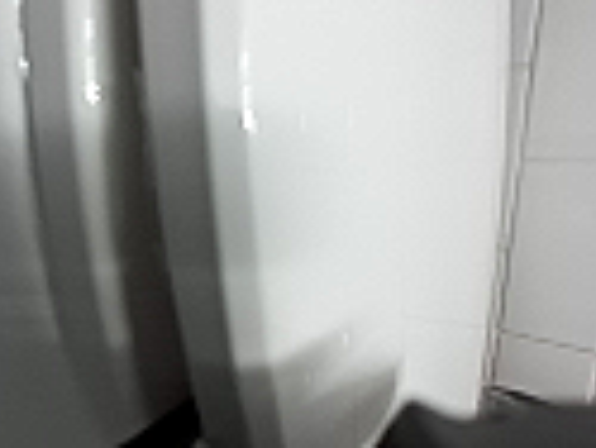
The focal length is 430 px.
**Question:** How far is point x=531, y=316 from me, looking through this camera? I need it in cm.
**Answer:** 43.5 centimetres

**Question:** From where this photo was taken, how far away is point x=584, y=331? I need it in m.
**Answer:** 0.425 metres

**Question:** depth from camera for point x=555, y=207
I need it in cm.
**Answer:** 40.3 centimetres

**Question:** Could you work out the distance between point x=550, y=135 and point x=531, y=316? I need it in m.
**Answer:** 0.174 metres

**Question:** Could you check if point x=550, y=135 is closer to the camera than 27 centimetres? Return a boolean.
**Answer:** false

